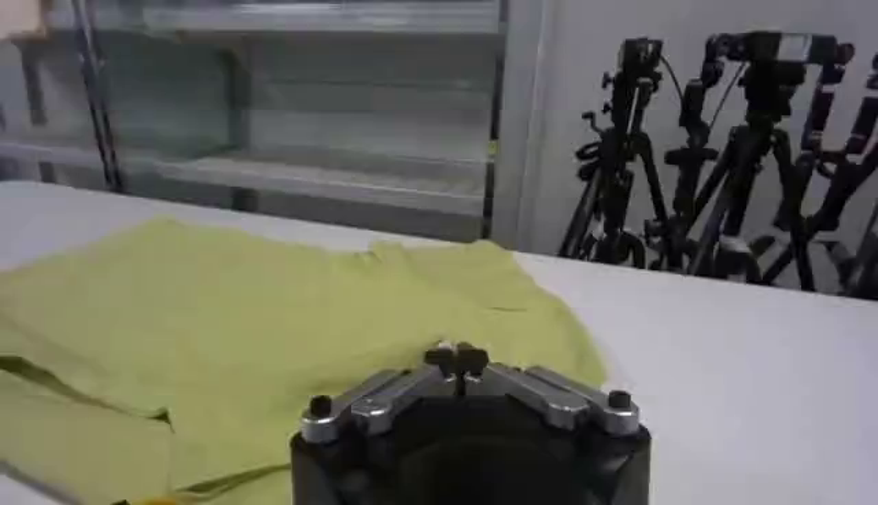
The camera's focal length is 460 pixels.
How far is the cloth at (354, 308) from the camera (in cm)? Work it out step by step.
Actual span ~ 38.1 cm
Edges: (64, 397), (514, 260)
Span in the image = sqrt((514 - 64)**2 + (397 - 260)**2) = 470 px
Distance from the camera = focal length * actual span / span in the image = 460 * 38.1 / 470 = 37.3 cm
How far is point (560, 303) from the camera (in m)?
0.395
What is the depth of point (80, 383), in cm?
27.4
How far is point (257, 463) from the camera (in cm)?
22.4
